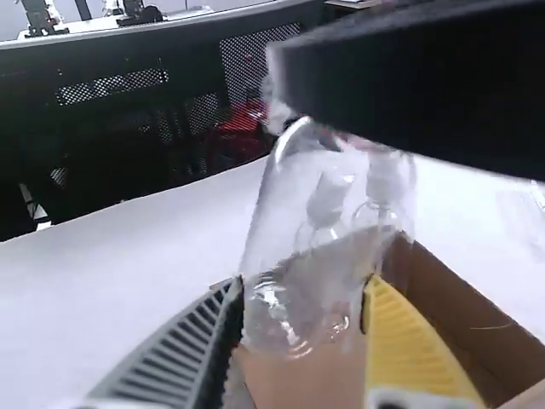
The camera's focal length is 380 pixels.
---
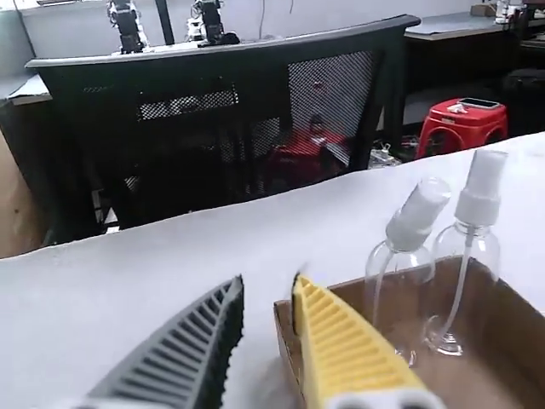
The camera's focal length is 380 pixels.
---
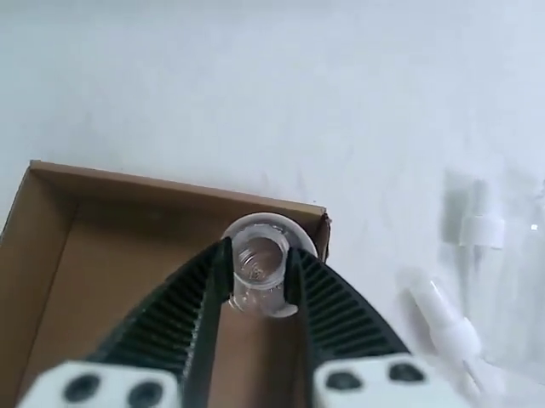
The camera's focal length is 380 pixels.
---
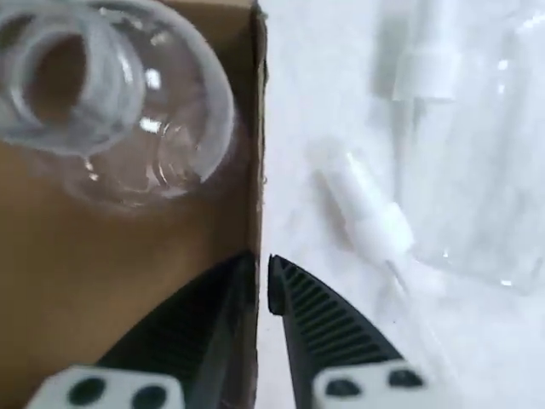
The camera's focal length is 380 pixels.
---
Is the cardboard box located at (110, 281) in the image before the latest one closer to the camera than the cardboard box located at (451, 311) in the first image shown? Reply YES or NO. YES
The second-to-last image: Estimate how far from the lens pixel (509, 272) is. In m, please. 0.223
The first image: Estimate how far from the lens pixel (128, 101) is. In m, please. 0.573
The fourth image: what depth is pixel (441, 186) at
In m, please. 0.162
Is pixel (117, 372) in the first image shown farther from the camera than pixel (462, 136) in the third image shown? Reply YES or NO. NO
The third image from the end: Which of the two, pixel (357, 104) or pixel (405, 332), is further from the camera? pixel (357, 104)
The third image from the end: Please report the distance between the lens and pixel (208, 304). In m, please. 0.108
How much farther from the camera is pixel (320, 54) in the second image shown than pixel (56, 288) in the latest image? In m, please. 0.394
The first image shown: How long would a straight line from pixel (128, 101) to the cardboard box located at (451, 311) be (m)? 0.510
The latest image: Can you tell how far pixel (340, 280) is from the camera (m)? 0.165
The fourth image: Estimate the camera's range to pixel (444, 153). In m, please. 0.161
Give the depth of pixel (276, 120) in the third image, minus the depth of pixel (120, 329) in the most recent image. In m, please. 0.101
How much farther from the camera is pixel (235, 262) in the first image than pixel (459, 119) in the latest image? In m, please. 0.200
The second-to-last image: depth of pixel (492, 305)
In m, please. 0.219
